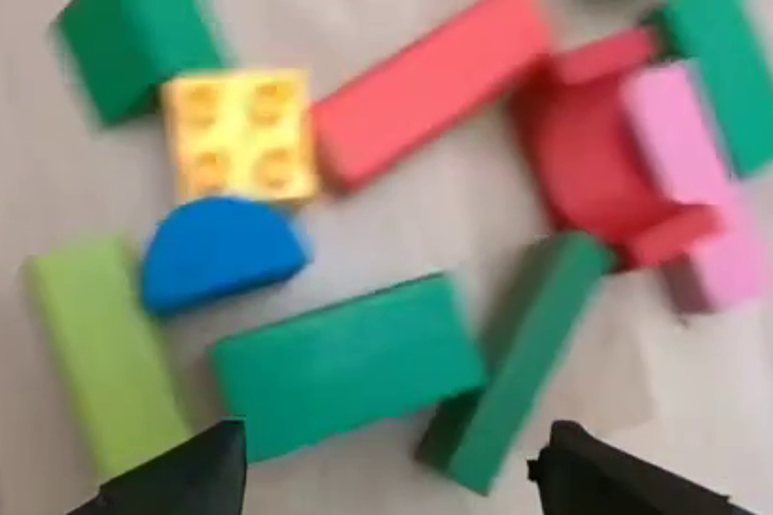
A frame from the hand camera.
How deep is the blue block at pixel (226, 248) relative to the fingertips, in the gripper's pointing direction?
About 4.4 centimetres.

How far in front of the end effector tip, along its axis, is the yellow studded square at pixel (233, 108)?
About 6.4 centimetres.

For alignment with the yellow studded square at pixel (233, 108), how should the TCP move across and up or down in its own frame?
3.7 centimetres to the left, then 5.6 centimetres up.

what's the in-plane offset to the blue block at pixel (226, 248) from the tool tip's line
3.7 centimetres to the left, then 2.5 centimetres up.

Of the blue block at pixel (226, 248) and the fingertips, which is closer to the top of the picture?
The blue block at pixel (226, 248).

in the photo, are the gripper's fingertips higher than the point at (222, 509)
Yes.

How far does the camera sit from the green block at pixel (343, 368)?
About 14.3 centimetres.

